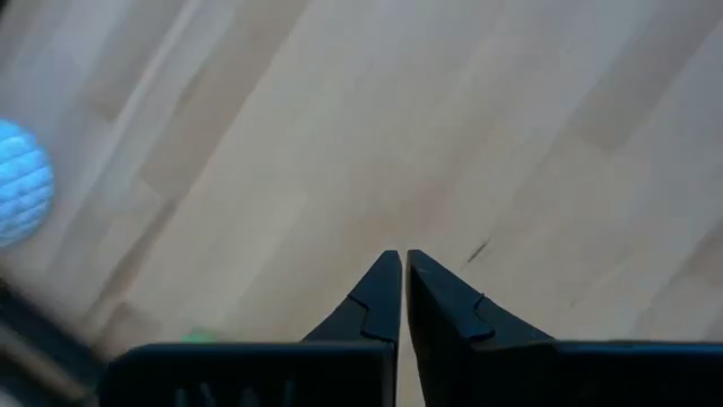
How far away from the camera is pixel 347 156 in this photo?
1.030ft

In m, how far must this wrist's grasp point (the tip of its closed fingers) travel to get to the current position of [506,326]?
0.05

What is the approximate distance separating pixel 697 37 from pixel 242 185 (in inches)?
15.30

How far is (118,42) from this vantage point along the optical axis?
0.33 m

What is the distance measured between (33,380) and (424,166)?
413mm

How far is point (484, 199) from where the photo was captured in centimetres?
30.6

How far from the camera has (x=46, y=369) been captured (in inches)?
13.34

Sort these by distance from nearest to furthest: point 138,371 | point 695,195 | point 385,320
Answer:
point 138,371 → point 385,320 → point 695,195

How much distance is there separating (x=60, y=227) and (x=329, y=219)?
25.8 centimetres

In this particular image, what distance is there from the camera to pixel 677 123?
289mm

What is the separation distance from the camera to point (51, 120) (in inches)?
13.23

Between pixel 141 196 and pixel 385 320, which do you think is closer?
pixel 385 320

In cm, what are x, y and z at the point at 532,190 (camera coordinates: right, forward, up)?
(13.9, 30.2, 1.4)

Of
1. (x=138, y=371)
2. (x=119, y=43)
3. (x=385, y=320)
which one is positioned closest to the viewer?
(x=138, y=371)

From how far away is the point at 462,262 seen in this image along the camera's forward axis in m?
0.31

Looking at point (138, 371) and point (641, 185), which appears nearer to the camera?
point (138, 371)

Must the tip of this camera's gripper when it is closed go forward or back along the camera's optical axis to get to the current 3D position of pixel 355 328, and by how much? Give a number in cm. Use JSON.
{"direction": "back", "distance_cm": 4.7}

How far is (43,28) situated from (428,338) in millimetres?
442

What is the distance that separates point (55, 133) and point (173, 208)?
0.13m

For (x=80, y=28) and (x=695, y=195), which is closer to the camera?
(x=695, y=195)

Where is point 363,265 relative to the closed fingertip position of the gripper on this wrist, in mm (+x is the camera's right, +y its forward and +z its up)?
(-12, 209, -31)

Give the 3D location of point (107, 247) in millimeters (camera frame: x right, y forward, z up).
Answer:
(-240, 338, -37)

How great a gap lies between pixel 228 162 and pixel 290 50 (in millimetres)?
111

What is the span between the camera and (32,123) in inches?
13.31

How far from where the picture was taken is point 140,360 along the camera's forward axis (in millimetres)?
35

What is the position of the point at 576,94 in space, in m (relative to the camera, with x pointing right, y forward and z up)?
(0.172, 0.295, 0.092)

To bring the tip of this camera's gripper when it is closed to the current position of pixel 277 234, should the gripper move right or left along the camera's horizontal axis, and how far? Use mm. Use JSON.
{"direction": "left", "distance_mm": 87}
